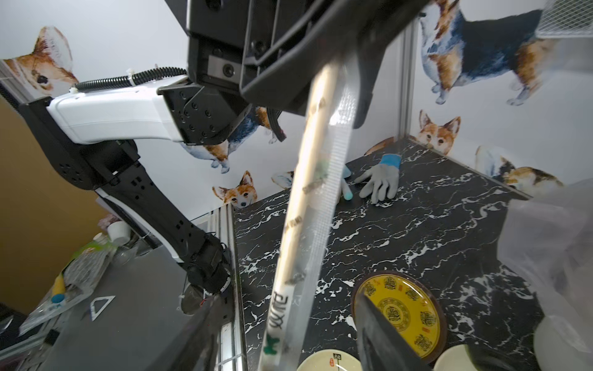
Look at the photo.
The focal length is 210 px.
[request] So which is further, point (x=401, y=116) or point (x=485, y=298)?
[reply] point (x=401, y=116)
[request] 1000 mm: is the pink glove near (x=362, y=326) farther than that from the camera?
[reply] No pink glove visible
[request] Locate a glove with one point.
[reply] (x=380, y=179)
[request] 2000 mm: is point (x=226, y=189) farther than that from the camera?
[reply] No
